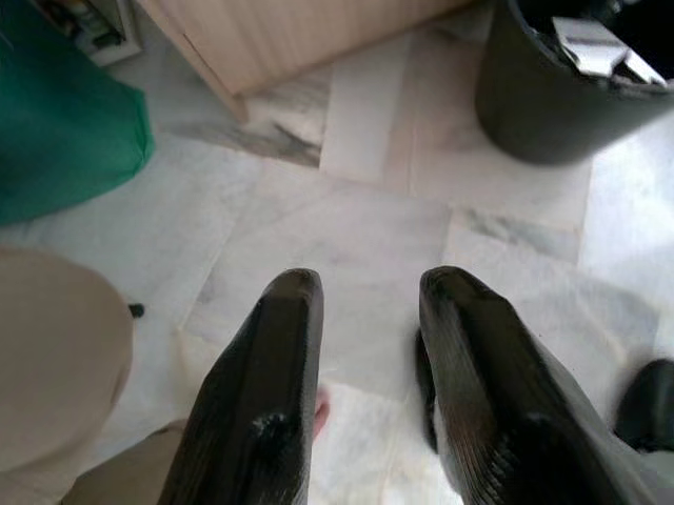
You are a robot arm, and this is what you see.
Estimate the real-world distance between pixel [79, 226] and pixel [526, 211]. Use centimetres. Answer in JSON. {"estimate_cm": 82.7}
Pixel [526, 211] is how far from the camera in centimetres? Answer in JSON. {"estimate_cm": 68.6}
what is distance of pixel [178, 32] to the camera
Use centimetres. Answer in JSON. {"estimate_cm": 50.3}
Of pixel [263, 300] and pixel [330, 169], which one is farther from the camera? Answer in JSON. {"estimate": "pixel [330, 169]"}
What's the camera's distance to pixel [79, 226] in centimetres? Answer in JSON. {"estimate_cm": 83.3}
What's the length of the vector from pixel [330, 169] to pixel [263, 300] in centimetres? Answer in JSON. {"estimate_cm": 67.1}
